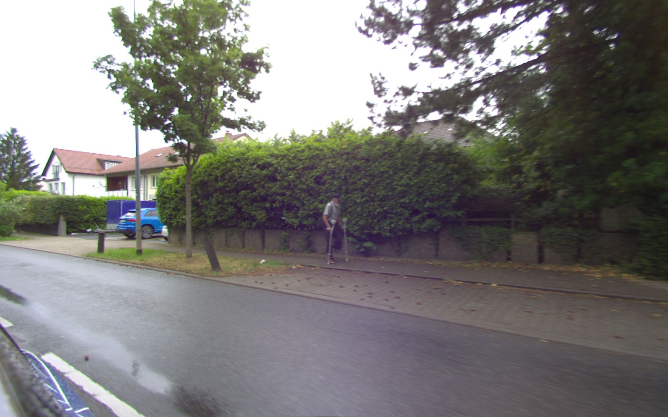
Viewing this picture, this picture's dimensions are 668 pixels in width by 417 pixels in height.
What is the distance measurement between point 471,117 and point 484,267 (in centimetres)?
325

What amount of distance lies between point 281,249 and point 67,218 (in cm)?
1947

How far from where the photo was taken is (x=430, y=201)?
27.0 ft

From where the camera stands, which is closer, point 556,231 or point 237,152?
point 556,231

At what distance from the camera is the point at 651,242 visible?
6170 millimetres

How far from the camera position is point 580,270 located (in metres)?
6.29

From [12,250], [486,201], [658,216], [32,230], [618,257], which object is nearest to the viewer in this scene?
[658,216]

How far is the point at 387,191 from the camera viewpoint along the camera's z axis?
8.66m

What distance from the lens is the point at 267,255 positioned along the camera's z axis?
10.1 meters

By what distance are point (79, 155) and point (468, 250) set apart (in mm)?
60859

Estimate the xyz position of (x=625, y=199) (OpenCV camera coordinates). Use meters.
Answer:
(5.25, -0.13, 6.14)

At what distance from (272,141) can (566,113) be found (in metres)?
9.36

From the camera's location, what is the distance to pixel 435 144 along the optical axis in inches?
329

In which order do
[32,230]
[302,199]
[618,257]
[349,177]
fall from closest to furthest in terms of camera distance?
[618,257] → [349,177] → [302,199] → [32,230]

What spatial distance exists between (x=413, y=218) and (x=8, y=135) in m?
68.7

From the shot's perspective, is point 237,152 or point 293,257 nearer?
point 293,257

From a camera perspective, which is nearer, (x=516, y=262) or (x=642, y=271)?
(x=642, y=271)

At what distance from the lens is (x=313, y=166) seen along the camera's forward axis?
10.0 m

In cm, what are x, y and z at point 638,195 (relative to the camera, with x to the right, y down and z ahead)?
(556, -20, 624)

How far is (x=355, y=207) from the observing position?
924cm

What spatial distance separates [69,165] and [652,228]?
198 ft

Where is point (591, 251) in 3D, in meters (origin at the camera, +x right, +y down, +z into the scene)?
(5.02, 0.81, 6.64)

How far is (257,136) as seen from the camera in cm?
1538
